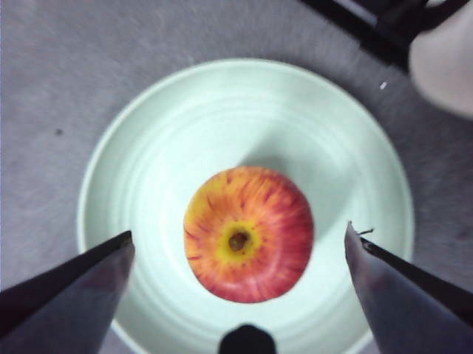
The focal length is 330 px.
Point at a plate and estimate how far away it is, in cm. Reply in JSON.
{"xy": [222, 114], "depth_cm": 22.2}
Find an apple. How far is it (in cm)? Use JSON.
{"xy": [248, 223], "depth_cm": 15.5}
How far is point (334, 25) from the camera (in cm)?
22.1
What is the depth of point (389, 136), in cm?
22.1
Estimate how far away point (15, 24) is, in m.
0.238
